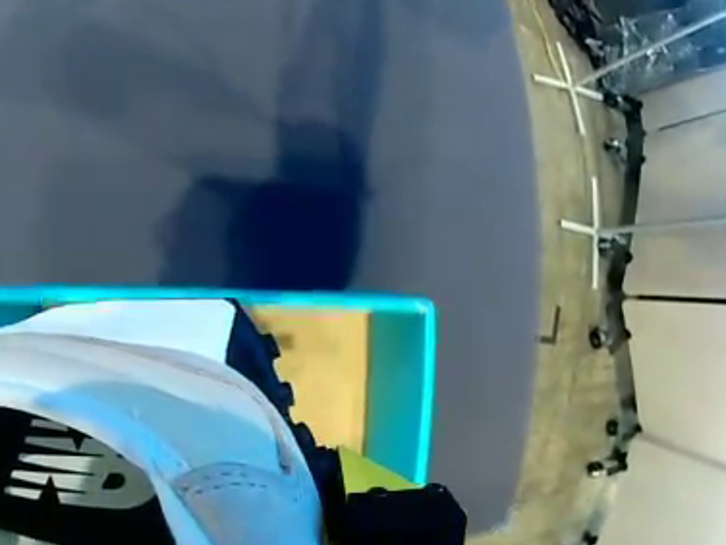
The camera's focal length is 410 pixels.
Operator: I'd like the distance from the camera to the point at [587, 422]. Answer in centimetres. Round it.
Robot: It's 156 centimetres away.
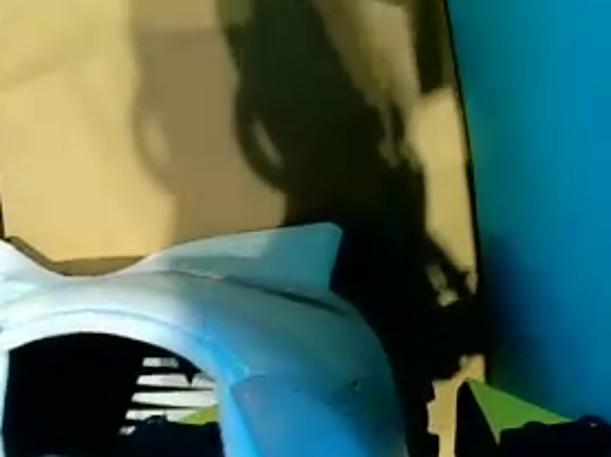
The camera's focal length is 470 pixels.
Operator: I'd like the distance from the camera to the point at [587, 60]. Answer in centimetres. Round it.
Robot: It's 7 centimetres away.
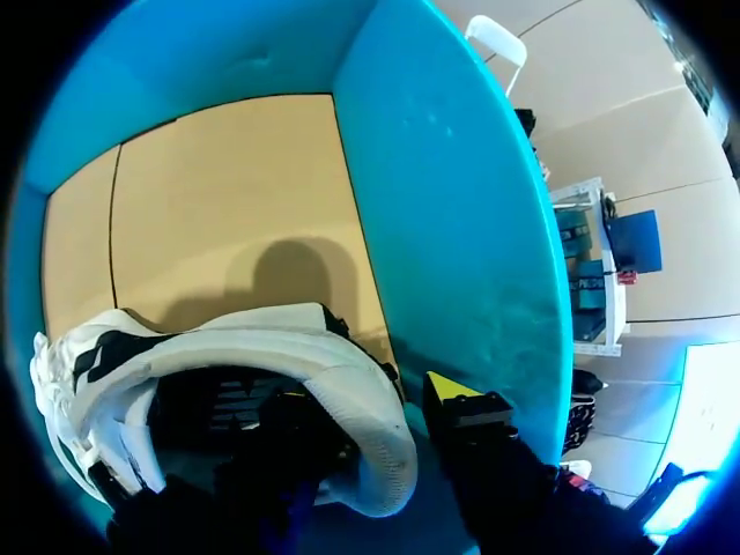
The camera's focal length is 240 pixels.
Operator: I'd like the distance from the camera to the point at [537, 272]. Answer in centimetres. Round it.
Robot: It's 7 centimetres away.
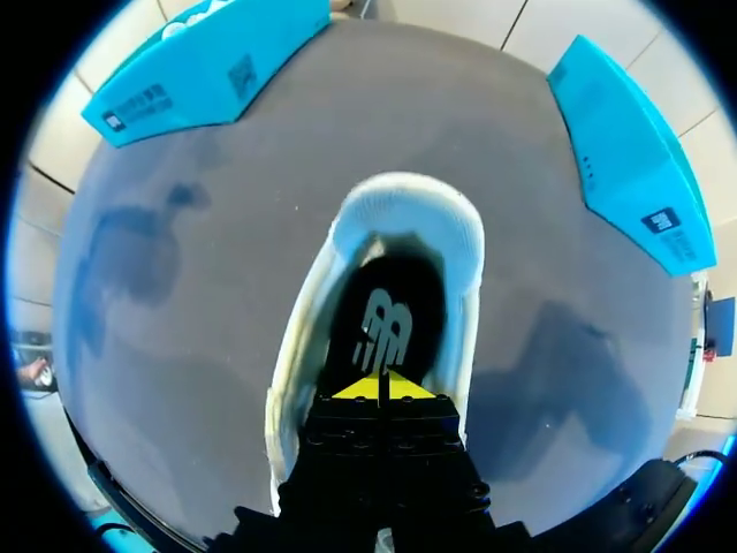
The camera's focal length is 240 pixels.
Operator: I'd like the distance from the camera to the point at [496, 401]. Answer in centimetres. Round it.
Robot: It's 17 centimetres away.
